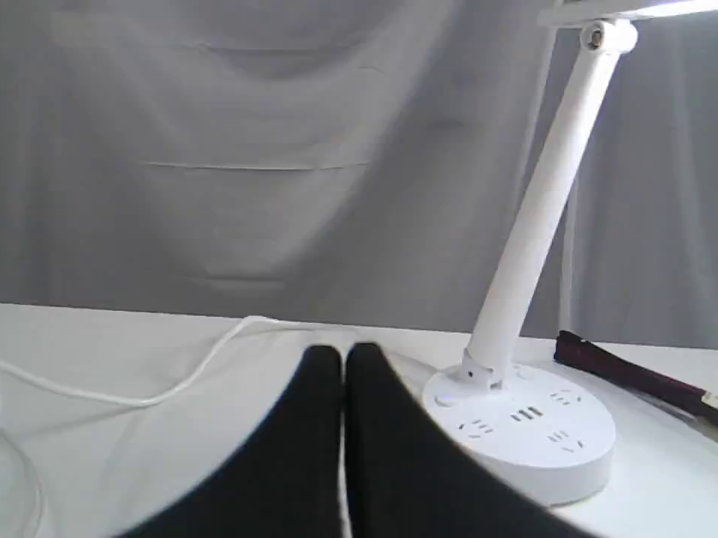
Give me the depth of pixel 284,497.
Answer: 0.2 ft
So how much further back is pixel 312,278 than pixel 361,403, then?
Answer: 5.0 ft
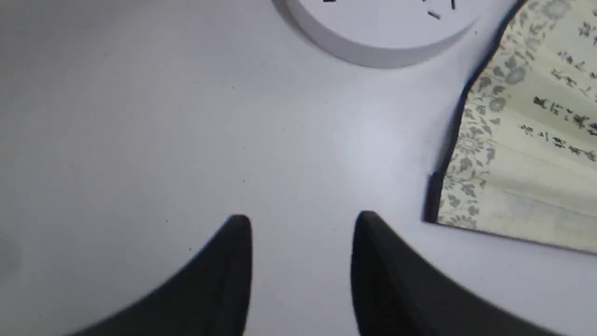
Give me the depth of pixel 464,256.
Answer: 0.9 ft
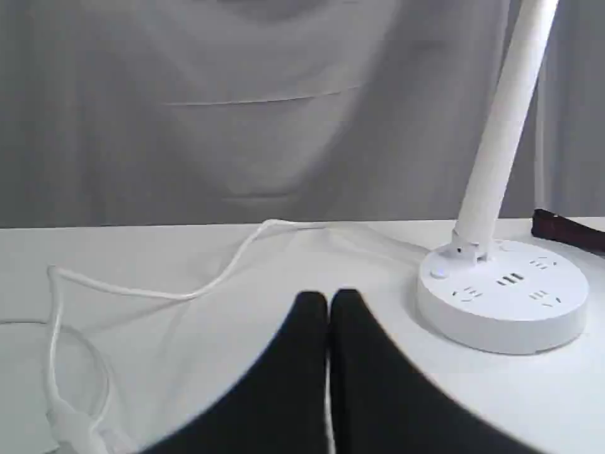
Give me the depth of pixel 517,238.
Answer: 2.1 ft
